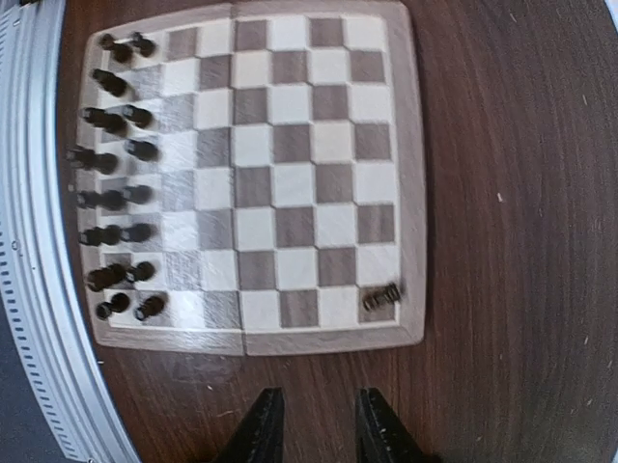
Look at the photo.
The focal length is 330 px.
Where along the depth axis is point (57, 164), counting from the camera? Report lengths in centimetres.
25.0 centimeters.
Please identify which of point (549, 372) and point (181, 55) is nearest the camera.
Point (181, 55).
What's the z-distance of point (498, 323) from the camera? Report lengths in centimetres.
27.3 centimeters.
